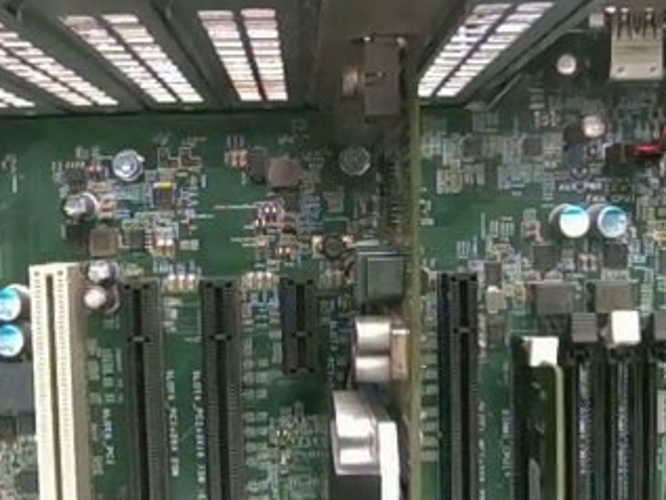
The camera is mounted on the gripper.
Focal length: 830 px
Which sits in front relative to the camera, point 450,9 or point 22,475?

point 450,9

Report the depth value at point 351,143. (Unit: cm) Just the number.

21.5

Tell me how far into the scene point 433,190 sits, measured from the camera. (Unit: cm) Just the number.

21.8

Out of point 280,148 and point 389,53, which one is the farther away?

point 280,148

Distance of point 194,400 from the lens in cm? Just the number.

21.6

